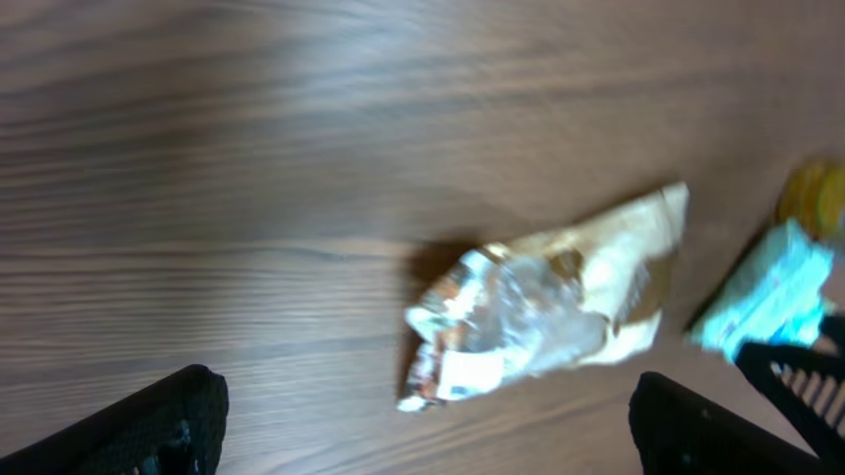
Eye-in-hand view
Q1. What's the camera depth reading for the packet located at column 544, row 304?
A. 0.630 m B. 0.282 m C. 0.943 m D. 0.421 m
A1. B

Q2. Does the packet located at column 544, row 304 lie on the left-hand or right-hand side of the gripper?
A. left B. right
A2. B

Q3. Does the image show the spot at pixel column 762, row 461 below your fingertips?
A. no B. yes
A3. B

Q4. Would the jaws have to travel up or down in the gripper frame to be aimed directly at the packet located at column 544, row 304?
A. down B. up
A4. A

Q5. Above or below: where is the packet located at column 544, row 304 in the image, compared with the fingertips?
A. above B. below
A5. A

